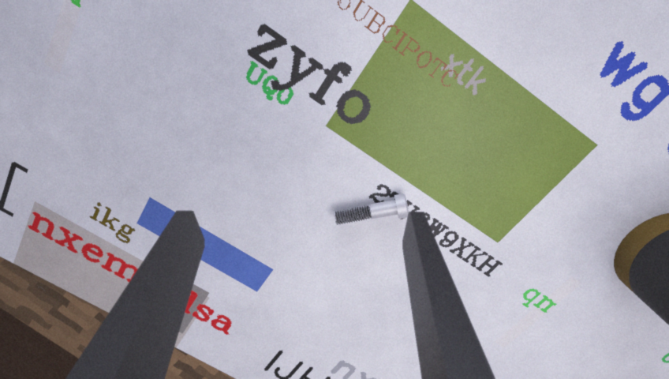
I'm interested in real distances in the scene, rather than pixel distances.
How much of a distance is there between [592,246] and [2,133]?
0.401 m

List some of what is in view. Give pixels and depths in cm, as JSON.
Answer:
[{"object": "bolt", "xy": [374, 211], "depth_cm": 22.6}]

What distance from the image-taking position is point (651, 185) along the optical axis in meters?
0.220

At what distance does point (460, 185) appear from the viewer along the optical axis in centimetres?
22.8

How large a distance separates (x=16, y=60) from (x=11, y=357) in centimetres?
218.3

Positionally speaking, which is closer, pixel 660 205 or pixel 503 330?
pixel 660 205

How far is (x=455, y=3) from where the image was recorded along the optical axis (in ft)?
0.623

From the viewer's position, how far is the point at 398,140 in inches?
8.66

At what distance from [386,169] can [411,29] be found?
82 mm

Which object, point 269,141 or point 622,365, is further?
point 622,365

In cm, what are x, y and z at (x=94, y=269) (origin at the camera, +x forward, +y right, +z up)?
(27.5, -18.6, -6.2)

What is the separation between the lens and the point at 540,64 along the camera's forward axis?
7.80 inches

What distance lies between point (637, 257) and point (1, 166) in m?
0.423

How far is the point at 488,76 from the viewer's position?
20.2 cm

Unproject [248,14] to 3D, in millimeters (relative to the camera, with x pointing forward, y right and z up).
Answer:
(199, -48, 98)

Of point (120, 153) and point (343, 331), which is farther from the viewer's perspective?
point (343, 331)

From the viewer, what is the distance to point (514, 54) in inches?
7.76

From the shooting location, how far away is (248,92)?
8.47 inches
